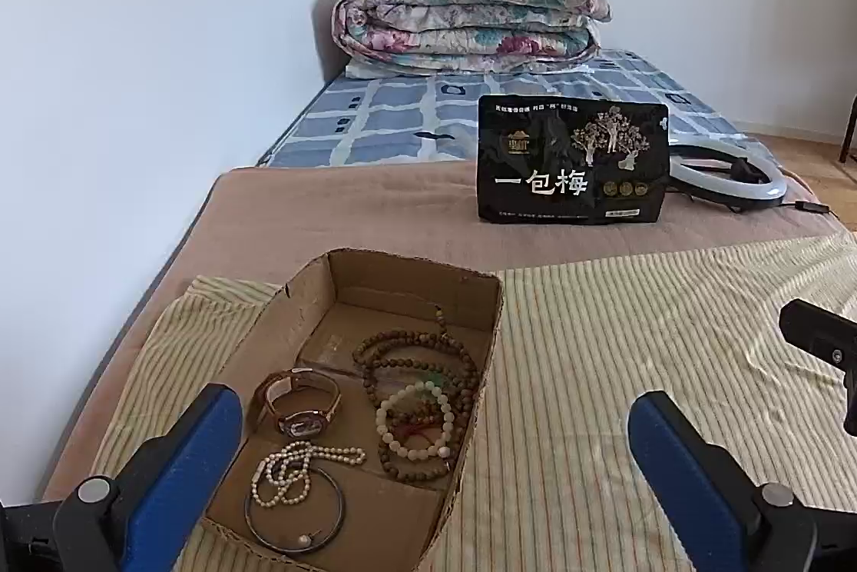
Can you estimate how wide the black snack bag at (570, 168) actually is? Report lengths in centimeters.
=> Roughly 15.0 cm
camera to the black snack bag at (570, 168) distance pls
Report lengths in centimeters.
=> Roughly 53.3 cm
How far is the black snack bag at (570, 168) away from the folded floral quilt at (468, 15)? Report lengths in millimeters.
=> Roughly 794 mm
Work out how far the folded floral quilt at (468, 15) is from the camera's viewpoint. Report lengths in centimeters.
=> Roughly 112.4 cm
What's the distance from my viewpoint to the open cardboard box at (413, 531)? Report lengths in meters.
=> Roughly 0.266 m
